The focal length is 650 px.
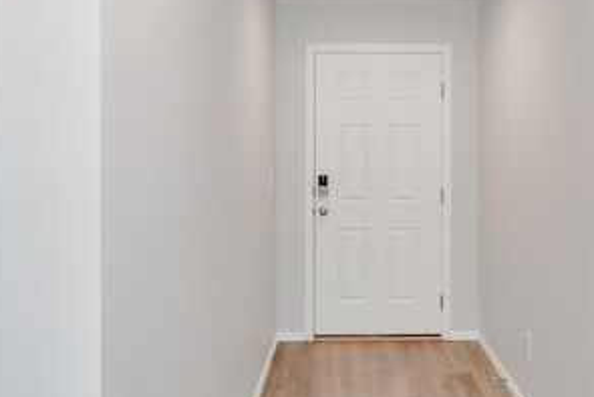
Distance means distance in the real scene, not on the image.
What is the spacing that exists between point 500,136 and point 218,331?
2.10 metres

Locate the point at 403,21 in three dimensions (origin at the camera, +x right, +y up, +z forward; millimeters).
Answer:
(756, 1243, 4446)

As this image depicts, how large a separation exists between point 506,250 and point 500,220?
21 cm

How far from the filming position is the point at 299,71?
455 centimetres

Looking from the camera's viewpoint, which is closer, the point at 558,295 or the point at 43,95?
the point at 43,95

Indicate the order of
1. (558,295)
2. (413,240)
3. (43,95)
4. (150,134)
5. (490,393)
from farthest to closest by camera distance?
(413,240)
(490,393)
(558,295)
(150,134)
(43,95)

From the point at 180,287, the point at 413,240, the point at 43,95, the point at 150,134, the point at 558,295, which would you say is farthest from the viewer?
the point at 413,240

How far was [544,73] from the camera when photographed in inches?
113

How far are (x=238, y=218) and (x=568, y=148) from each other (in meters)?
1.51

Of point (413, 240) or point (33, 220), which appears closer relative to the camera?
point (33, 220)

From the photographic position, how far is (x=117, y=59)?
1.47 meters

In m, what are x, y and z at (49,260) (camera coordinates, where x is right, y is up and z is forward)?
(-0.49, -0.12, 1.42)

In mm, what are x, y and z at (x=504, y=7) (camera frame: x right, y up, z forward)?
(1224, 1129, 3644)

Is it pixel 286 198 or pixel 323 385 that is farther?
pixel 286 198

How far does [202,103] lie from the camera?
89.9 inches

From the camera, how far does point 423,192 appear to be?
451cm

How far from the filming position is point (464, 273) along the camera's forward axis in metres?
4.52

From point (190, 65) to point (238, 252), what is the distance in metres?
1.17

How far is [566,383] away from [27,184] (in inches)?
86.3

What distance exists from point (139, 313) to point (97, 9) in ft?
2.33

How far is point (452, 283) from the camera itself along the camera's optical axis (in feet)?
14.9

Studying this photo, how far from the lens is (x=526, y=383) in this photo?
3231 millimetres

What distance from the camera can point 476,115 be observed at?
4.41 meters
